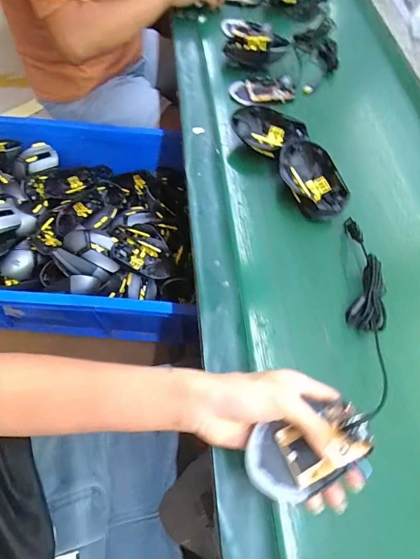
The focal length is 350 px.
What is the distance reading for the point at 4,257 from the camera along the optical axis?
633mm

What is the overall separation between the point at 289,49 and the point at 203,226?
0.376 metres

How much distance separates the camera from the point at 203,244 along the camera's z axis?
453 mm

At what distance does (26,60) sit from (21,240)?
1.443 ft

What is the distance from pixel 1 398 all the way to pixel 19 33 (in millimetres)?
796

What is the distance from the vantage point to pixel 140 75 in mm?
899

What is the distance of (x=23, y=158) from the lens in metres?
0.781

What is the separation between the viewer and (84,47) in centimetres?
64.4

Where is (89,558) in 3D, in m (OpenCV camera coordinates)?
(-0.117, 0.271, 0.335)

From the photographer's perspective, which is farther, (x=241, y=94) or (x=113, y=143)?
(x=113, y=143)

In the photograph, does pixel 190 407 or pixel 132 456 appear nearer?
pixel 190 407

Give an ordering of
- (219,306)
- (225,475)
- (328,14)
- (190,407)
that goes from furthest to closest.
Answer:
(328,14) > (219,306) > (225,475) > (190,407)

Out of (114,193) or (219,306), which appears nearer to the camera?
(219,306)

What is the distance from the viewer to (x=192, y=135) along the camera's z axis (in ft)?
1.756

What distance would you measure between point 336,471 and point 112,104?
87.7 cm

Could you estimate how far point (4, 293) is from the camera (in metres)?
0.585

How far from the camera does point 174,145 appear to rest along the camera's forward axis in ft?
2.643

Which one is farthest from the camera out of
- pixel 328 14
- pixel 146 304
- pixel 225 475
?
pixel 328 14

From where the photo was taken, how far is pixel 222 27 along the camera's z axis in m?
0.668

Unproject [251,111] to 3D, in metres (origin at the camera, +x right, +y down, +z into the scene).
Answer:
(0.063, -0.255, 0.525)

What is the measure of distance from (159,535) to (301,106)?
0.672m

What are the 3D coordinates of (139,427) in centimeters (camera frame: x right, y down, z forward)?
(-6.3, 13.1, 30.6)

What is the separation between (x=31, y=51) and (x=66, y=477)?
850 millimetres
